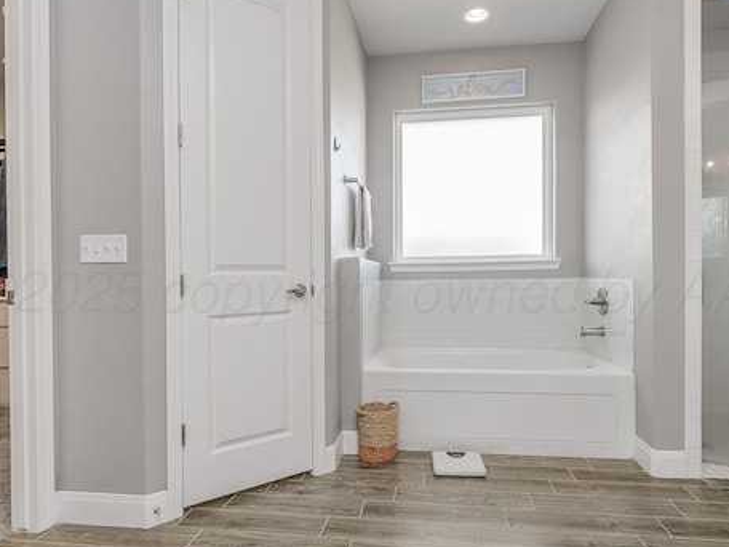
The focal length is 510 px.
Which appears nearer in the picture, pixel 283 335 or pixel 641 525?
pixel 641 525

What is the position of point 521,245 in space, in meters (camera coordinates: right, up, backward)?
(1.20, 0.21, -3.82)

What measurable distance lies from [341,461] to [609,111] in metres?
2.60

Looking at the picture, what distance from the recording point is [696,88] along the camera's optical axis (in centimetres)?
239

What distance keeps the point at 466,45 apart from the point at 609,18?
1.00 m

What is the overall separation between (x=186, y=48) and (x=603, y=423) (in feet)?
8.73

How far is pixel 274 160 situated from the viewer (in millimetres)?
2344

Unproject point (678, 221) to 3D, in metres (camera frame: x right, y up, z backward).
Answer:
(1.50, 0.25, -2.39)

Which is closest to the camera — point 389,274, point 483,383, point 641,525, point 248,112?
point 641,525

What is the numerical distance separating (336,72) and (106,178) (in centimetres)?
136

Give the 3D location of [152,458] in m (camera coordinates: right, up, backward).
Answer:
(-0.81, -0.71, -1.95)

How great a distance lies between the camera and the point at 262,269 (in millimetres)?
2300

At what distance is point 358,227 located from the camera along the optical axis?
3.22 m

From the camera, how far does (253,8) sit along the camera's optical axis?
7.51ft

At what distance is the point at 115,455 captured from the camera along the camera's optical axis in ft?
6.39

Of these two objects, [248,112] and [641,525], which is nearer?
[641,525]

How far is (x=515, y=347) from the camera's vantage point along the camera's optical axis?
3651 millimetres

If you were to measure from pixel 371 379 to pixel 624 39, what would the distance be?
93.5 inches

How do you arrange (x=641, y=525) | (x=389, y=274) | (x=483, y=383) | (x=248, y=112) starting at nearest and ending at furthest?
(x=641, y=525)
(x=248, y=112)
(x=483, y=383)
(x=389, y=274)

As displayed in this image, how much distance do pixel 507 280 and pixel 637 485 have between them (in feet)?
5.68

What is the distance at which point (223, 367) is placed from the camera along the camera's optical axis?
2169mm

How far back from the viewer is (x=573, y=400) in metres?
2.66

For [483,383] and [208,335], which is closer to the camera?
[208,335]
